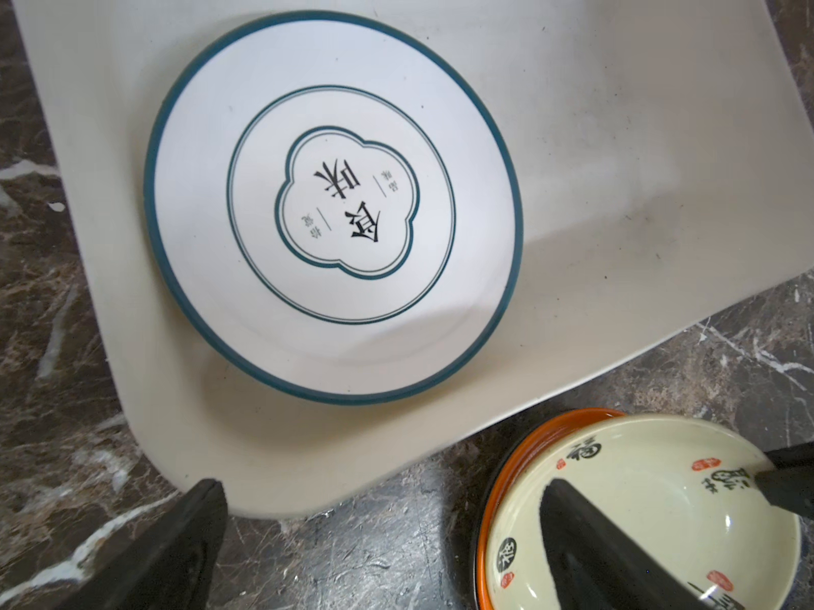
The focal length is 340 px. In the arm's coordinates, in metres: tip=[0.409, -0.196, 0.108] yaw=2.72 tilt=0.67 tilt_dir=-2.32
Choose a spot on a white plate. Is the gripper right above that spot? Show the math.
White plate: pixel (333, 212)
Going straight down, the gripper lands at: (365, 481)
Gap right in the picture ≈ -0.008 m
Gap up in the picture ≈ 0.106 m
Picture right, in the arm's axes = (cos(yaw), sin(yaw)) = (cos(2.72), sin(2.72)) = (-0.912, 0.409)
Picture up, in the arm's axes = (-sin(yaw), cos(yaw)) = (-0.409, -0.912)
Move = gap right × picture right + gap up × picture up = -0.008 × (-0.912, 0.409) + 0.106 × (-0.409, -0.912) = (-0.036, -0.100) m
Target = tip + move = (0.409, -0.196) + (-0.036, -0.100) = (0.373, -0.296) m
Distance to move = √((-0.036)² + (-0.100)²) = 0.106 m
Lined up (within 0.02 m)? 0.106 ≥ 0.02, so no
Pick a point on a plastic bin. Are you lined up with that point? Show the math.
Plastic bin: pixel (639, 158)
Going straight down, the gripper lands at: (365, 481)
Gap right in the picture ≈ 0.228 m
Gap up in the picture ≈ 0.182 m
Picture right, in the arm's axes = (cos(yaw), sin(yaw)) = (cos(2.72), sin(2.72)) = (-0.912, 0.409)
Picture up, in the arm's axes = (-sin(yaw), cos(yaw)) = (-0.409, -0.912)
Move = gap right × picture right + gap up × picture up = 0.228 × (-0.912, 0.409) + 0.182 × (-0.409, -0.912) = (-0.282, -0.073) m
Target = tip + move = (0.409, -0.196) + (-0.282, -0.073) = (0.127, -0.269) m
Distance to move = √((-0.282)² + (-0.073)²) = 0.291 m
Lined up (within 0.02 m)? 0.291 ≥ 0.02, so no
